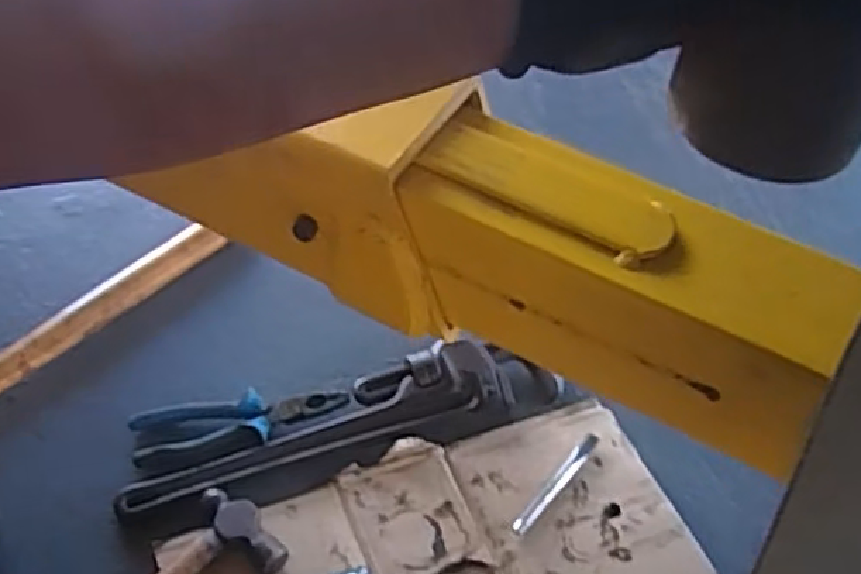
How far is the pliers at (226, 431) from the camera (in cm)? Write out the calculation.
Opposite edges: (134, 445), (351, 401)
Physical span across the line of sight ≈ 20.4 cm
Apparent span = √((351 - 134)² + (445 - 401)²) = 221 px
Focal length ≈ 870 px
Depth = focal length · physical span / apparent span = 870 · 20.4 / 221 = 80.3 cm
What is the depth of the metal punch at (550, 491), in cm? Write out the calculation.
Opposite edges: (597, 436), (516, 535)
Physical span across the line of sight ≈ 11.5 cm
Apparent span = √((597 - 516)² + (535 - 436)²) = 128 px
Depth = focal length · physical span / apparent span = 870 · 11.5 / 128 = 78.2 cm
